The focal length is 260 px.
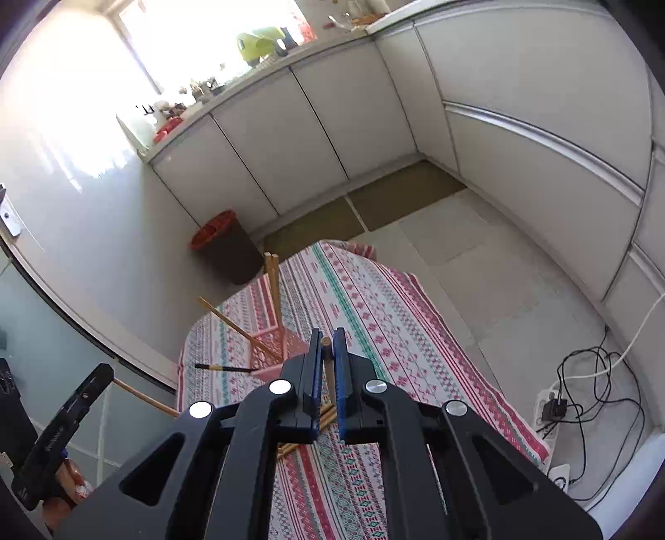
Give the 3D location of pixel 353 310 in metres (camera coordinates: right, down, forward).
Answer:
(0.047, 0.067, 0.475)

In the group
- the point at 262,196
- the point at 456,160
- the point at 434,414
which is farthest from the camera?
the point at 262,196

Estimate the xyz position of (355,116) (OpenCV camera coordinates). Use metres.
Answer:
(0.127, -0.729, 1.010)

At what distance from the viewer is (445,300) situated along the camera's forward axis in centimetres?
68.2

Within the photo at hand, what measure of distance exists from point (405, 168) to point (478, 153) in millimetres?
598

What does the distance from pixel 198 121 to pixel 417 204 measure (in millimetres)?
1036

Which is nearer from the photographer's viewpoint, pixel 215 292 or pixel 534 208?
pixel 534 208

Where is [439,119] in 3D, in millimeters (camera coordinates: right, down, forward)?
(421, -587, 770)

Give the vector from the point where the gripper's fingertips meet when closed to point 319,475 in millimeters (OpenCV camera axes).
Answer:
(-14, 259, 163)

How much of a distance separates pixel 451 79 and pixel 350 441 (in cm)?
88.4

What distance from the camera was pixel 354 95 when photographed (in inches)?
37.06

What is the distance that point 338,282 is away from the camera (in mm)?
543

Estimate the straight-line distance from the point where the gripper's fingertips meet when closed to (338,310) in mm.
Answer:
365

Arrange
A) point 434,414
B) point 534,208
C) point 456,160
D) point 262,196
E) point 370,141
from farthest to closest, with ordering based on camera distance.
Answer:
point 262,196, point 370,141, point 456,160, point 534,208, point 434,414

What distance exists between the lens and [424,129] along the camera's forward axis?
949mm

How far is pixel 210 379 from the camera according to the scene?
512 millimetres

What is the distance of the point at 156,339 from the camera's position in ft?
2.234

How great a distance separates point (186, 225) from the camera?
3.672ft

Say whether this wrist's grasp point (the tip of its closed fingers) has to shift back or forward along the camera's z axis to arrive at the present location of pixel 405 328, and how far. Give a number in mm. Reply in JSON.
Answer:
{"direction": "forward", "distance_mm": 273}

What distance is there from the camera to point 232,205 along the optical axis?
3.927ft

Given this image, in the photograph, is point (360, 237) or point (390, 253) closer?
point (390, 253)

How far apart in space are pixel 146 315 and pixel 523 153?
1.202 metres

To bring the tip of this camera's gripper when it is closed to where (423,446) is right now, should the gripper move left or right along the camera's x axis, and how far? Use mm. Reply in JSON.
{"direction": "right", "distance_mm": 22}

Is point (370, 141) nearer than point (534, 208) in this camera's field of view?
No

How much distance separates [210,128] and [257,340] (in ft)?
3.312

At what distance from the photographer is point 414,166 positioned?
48.07 inches

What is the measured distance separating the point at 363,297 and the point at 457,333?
31.6 centimetres
